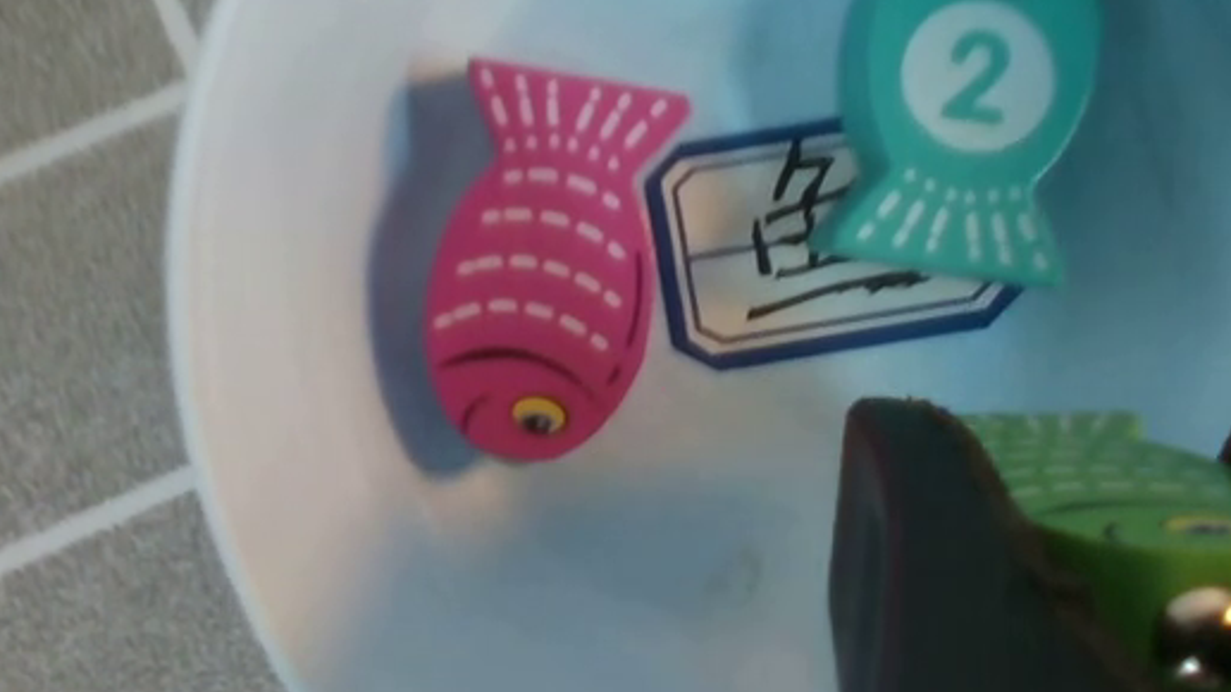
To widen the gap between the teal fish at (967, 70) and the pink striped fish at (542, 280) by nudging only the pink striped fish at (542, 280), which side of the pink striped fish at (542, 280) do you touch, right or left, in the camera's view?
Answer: Right
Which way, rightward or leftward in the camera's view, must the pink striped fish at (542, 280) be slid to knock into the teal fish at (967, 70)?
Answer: Rightward
